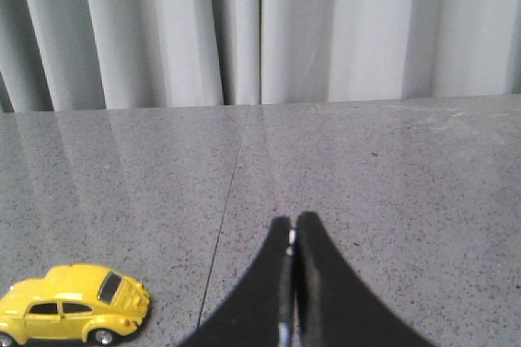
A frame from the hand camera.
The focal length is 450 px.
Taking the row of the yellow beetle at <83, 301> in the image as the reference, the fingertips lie above it.
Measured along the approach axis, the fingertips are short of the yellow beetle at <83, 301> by 14.5cm.
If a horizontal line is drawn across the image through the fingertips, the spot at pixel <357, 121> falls above it.
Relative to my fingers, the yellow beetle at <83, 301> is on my left.
